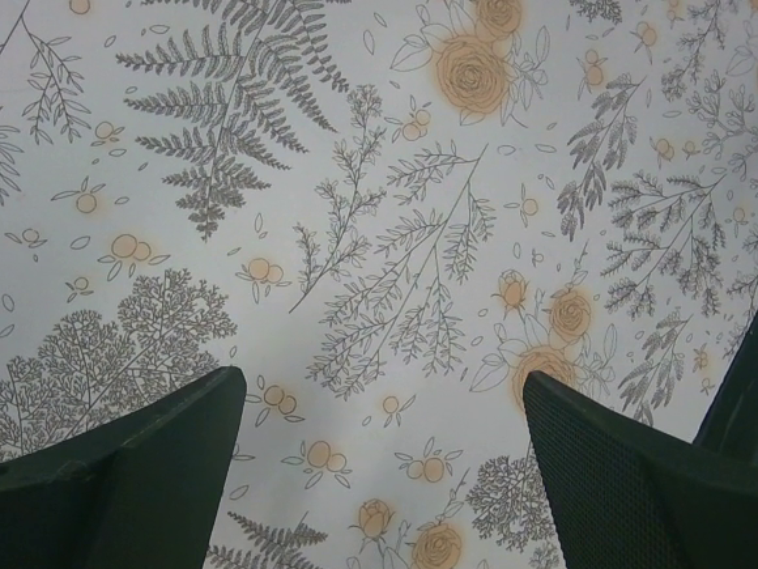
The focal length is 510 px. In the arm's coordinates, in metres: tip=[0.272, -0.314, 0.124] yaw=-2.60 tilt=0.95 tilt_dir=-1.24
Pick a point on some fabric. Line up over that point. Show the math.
Fabric: at (392, 208)
Where the gripper would land: (321, 363)
Error right in the picture ≈ 0.036 m
Error up in the picture ≈ 0.079 m
Picture right, in the arm's axes = (cos(yaw), sin(yaw)) = (cos(-2.60), sin(-2.60)) = (-0.857, -0.516)
Picture up, in the arm's axes = (-sin(yaw), cos(yaw)) = (0.516, -0.857)
Move = error right × picture right + error up × picture up = 0.036 × (-0.857, -0.516) + 0.079 × (0.516, -0.857) = (0.010, -0.086) m
Goal = tip + move = (0.272, -0.314) + (0.010, -0.086) = (0.282, -0.400) m
Length of the move = √(0.010² + (-0.086)²) = 0.087 m
Lined up before moving (within 0.02 m)? 0.087 ≥ 0.02, so no
